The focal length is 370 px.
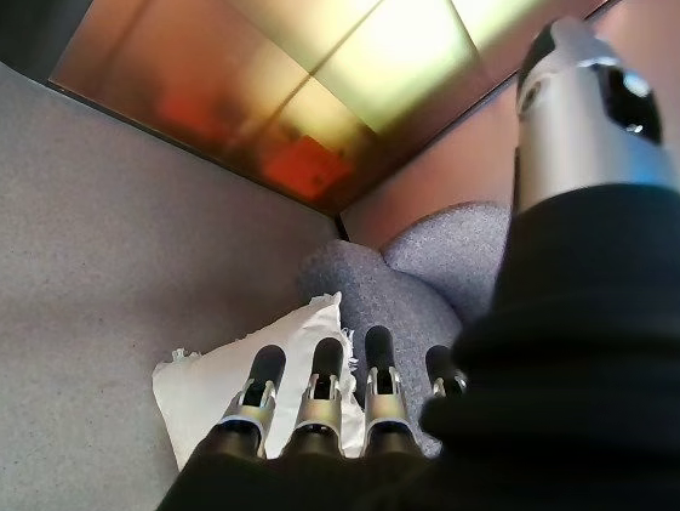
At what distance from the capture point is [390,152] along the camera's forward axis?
152.3 cm

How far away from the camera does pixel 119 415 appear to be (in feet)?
2.19

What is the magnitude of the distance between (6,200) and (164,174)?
0.41 meters

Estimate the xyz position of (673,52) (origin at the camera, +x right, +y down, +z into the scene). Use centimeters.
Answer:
(99.1, -60.3, 107.7)

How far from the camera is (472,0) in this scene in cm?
109.5

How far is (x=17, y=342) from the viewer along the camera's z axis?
2.003ft

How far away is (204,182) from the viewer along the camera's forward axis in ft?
3.93

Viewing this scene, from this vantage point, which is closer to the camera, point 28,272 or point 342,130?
point 28,272

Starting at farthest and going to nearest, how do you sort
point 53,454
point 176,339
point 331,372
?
point 176,339
point 53,454
point 331,372

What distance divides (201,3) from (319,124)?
0.50m

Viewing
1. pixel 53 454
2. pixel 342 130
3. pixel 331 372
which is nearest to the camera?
pixel 331 372

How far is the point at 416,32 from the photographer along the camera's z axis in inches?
44.29

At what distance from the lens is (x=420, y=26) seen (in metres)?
1.11

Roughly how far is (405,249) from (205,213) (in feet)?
2.02

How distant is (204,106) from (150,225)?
420mm

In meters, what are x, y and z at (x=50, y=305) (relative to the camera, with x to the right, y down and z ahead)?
(-0.515, 0.088, 0.674)

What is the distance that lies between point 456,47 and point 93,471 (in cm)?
142.1

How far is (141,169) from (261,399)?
107.5cm

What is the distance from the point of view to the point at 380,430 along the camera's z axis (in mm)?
101

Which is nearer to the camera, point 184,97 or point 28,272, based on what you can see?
point 28,272

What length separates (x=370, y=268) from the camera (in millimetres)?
825

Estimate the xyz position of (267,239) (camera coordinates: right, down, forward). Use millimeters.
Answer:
(-249, -56, 1281)
